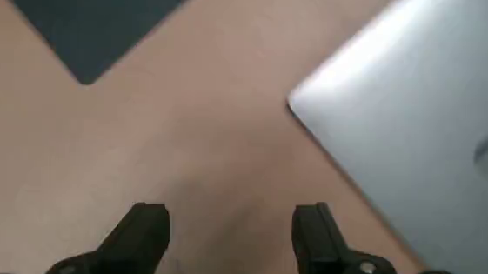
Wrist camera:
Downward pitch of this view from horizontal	80°
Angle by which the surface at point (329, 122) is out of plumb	89°
